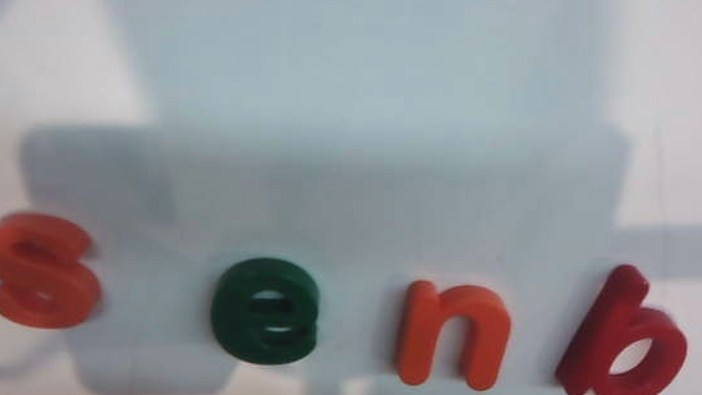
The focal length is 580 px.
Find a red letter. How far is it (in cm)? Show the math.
Location: (616, 322)
Edges: (583, 320), (676, 374)
Span in the image = sqrt((676 - 583)**2 + (374 - 320)**2) = 108 px
True span ~ 2.5 cm
Depth = focal length * true span / span in the image = 580 * 2.5 / 108 = 13.4 cm
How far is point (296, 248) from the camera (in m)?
0.119
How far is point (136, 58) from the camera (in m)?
0.101
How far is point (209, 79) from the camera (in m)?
0.103
